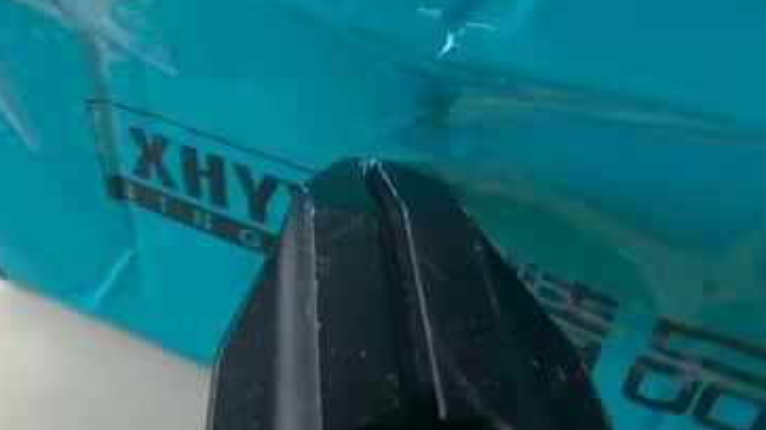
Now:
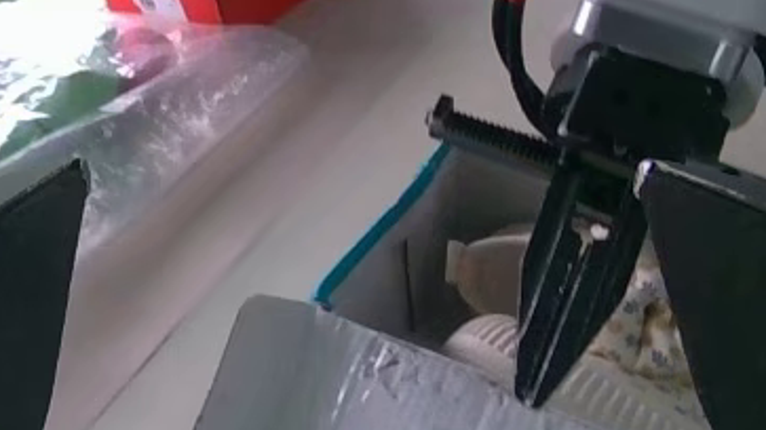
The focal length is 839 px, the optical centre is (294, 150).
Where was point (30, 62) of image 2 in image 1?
out of view
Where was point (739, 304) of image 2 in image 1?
on the gripper
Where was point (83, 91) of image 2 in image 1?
out of view
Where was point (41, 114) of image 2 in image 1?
out of view
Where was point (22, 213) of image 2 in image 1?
on the gripper
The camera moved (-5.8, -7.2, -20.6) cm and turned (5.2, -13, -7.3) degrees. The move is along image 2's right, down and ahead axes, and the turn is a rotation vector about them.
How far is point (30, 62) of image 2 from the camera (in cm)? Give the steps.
In image 1: out of view, so can't triangulate
Depth by eye ≈ 53.4 cm
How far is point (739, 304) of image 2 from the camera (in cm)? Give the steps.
In image 1: it moves with the camera, so can't triangulate
Depth by eye ≈ 8.2 cm
